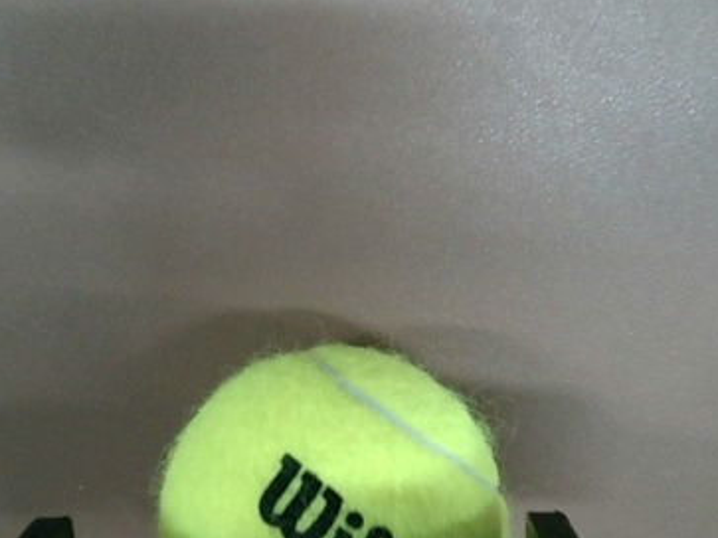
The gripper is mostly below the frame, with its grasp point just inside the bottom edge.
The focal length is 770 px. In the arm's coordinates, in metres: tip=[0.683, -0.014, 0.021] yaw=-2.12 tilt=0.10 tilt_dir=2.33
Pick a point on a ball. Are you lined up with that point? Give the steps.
Ball: at (333, 509)
Where the gripper would land: (302, 534)
Gap right in the picture: about 0.009 m
Gap up in the picture: about 0.024 m
Picture right, in the arm's axes = (cos(yaw), sin(yaw)) = (cos(-2.12), sin(-2.12)) = (-0.522, -0.853)
Picture up, in the arm's axes = (-sin(yaw), cos(yaw)) = (0.853, -0.522)
Move = gap right * picture right + gap up * picture up = 0.009 * (-0.522, -0.853) + 0.024 * (0.853, -0.522) = (0.016, -0.020) m
Target = tip + move = (0.683, -0.014) + (0.016, -0.020) = (0.699, -0.034) m
Distance to move = sqrt(0.016^2 + (-0.020)^2) = 0.026 m
Lined up (within 0.02 m)? 0.026 >= 0.02, so no
